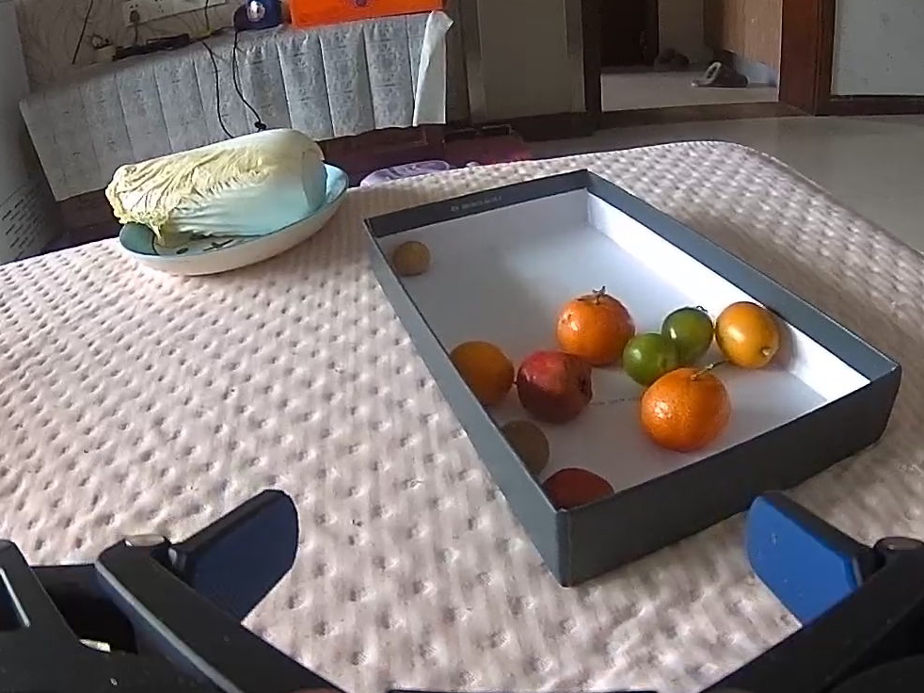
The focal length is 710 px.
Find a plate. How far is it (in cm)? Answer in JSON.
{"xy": [209, 255], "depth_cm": 46.7}
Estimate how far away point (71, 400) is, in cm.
37.5
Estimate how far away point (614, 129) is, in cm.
244.8
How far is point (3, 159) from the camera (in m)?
1.54
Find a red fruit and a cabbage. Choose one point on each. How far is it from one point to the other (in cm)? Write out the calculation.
Red fruit: pixel (554, 383), depth ≈ 31.6 cm
Cabbage: pixel (256, 184), depth ≈ 50.7 cm
Difference in the image plane ≈ 26.0 cm
Depth difference = 50.7 - 31.6 = 19.1 cm
Total distance = √(difference in the image plane² + depth difference²) = √(26.0² + 19.1²) = 32.3 cm
